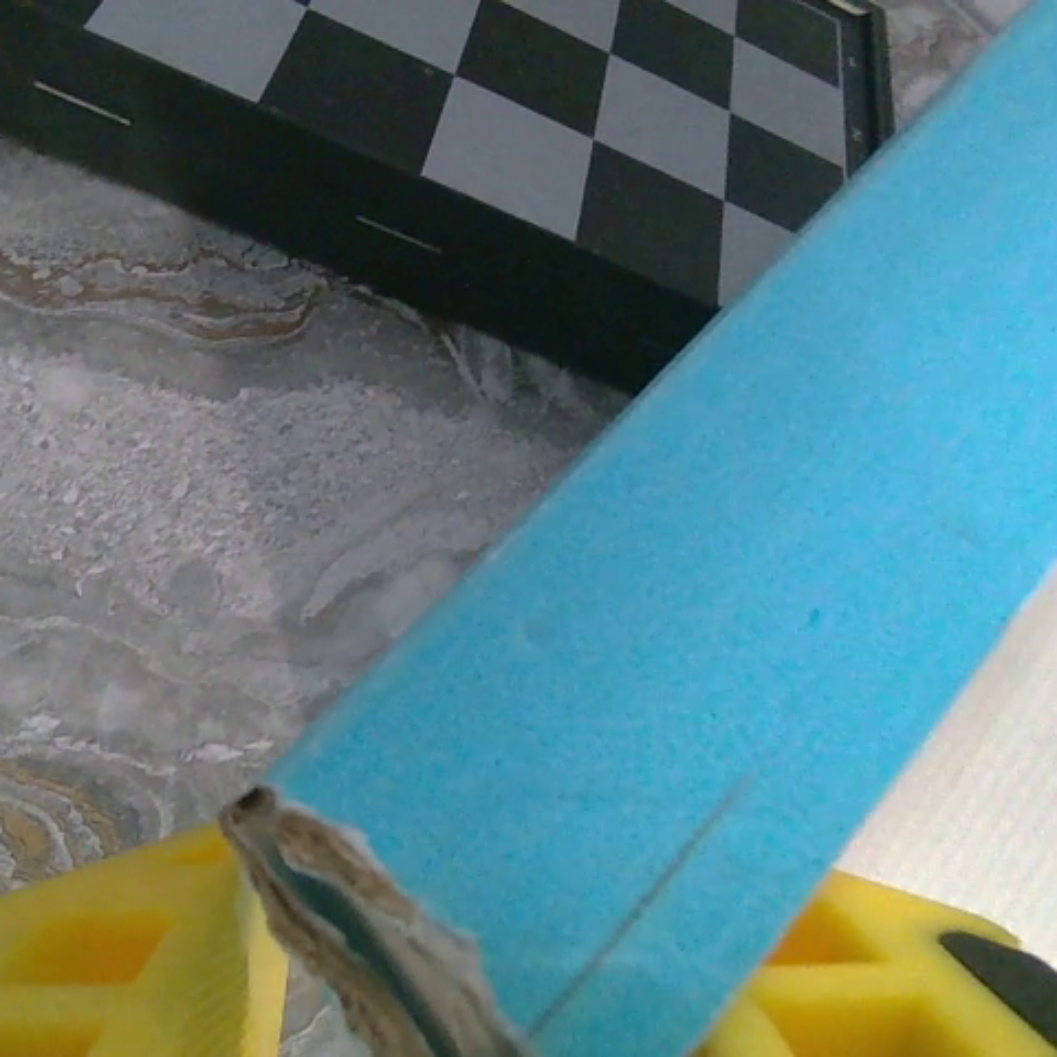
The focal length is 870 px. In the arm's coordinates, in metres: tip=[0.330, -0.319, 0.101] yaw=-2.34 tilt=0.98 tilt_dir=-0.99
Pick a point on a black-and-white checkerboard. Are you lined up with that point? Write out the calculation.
Black-and-white checkerboard: at (668, 133)
Spot straight below the gripper: (430, 854)
Error right in the image ≈ 0.082 m
Error up in the image ≈ 0.196 m
Image right, in the arm's axes = (cos(yaw), sin(yaw)) = (cos(-2.34), sin(-2.34)) = (-0.696, -0.718)
Image up, in the arm's axes = (-sin(yaw), cos(yaw)) = (0.718, -0.696)
Move = error right × image right + error up × image up = 0.082 × (-0.696, -0.718) + 0.196 × (0.718, -0.696) = (0.084, -0.195) m
New position = tip + move = (0.330, -0.319) + (0.084, -0.195) = (0.414, -0.514) m
Distance to move = √(0.084² + (-0.195)²) = 0.212 m
Lined up (within 0.02 m)? 0.212 ≥ 0.02, so no
